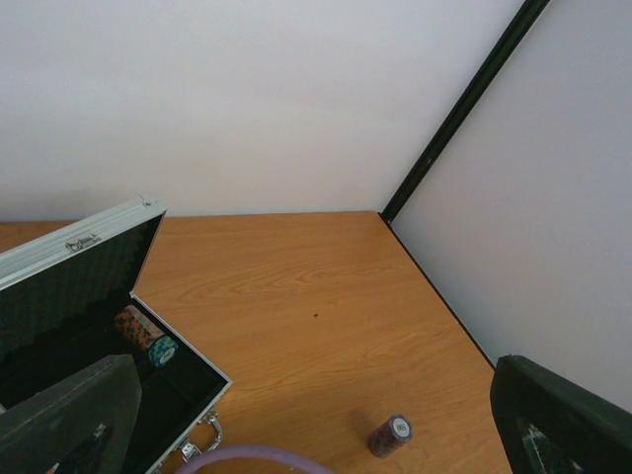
At what distance from the camera does the spot at (x=34, y=49) appear?
Options: 11.2 inches | 6.7 inches | 18.9 inches | 4.0 inches
Answer: 18.9 inches
please estimate depth for the case at (x=59, y=257)
Options: 5.2 inches | 23.0 inches | 8.5 inches | 14.0 inches
Answer: 14.0 inches
The spot at (x=21, y=314) — depth?
Options: 16.0 inches | 79.0 inches | 46.4 inches | 27.2 inches
Answer: 16.0 inches
Tell me the distance from the viewpoint to the spot at (x=333, y=414).
Options: 51.6 inches | 24.1 inches | 11.3 inches
Answer: 24.1 inches
Which object, the spot at (x=447, y=66) or the spot at (x=340, y=65), has more distance to the camera?
Options: the spot at (x=340, y=65) | the spot at (x=447, y=66)
Answer: the spot at (x=447, y=66)
distance camera the spot at (x=363, y=35)
Options: 26.4 inches | 13.0 inches
Answer: 26.4 inches
Report the point-to-point distance between the case at (x=59, y=257) and the spot at (x=333, y=414).
Options: 17.9 inches | 30.4 inches
Answer: 17.9 inches
